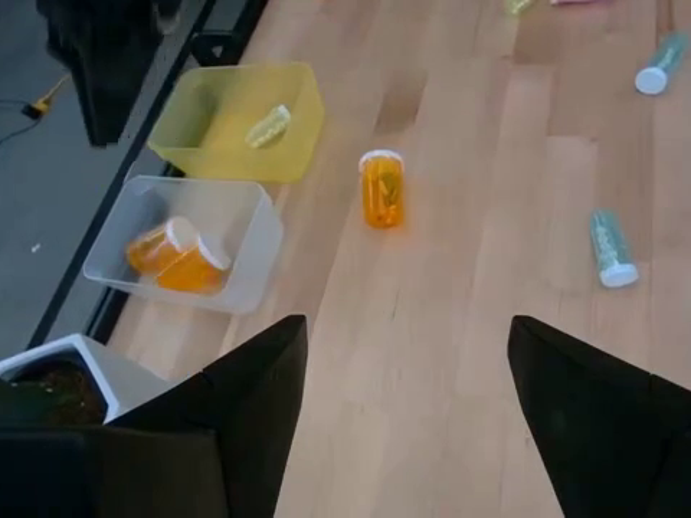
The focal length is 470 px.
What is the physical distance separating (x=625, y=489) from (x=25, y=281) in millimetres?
2409

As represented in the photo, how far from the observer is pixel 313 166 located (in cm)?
54.4

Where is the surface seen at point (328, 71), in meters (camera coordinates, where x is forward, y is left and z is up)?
(0.612, 0.021, 0.245)

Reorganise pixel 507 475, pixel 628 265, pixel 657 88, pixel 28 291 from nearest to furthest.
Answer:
1. pixel 507 475
2. pixel 628 265
3. pixel 657 88
4. pixel 28 291

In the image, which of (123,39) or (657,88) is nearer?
(123,39)

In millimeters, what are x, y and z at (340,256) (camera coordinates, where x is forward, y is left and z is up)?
(475, 5, 2)

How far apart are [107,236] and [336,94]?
12.47 inches

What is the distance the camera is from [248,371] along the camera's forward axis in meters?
0.077

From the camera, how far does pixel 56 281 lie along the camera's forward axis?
196.1 centimetres

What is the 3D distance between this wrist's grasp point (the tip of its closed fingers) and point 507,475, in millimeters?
290

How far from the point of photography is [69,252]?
2.014 metres

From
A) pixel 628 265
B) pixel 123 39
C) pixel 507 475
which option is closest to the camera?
pixel 123 39

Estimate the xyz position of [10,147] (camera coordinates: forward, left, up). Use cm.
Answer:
(253.1, 177.5, 59.2)

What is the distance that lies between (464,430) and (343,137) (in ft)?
1.146

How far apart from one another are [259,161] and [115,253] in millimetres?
191

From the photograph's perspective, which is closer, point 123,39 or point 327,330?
point 123,39

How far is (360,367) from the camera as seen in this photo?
414 mm

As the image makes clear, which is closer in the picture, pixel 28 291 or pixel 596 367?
pixel 596 367

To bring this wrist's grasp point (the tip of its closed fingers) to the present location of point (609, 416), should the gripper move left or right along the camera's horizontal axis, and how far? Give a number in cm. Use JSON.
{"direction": "right", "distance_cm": 2.4}

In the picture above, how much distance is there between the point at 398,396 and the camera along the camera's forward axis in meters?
0.392

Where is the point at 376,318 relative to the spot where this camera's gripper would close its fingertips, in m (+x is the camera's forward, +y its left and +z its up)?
(0.322, -0.015, -0.035)

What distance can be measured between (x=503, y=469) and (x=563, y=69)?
410 mm

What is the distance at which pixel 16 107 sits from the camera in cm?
270.8

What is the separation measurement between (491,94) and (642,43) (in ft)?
0.528

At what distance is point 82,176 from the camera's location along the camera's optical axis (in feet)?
7.282

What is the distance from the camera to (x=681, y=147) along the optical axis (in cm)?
41.0

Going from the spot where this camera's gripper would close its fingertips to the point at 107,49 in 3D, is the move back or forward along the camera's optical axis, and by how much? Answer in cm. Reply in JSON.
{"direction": "forward", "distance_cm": 18.7}
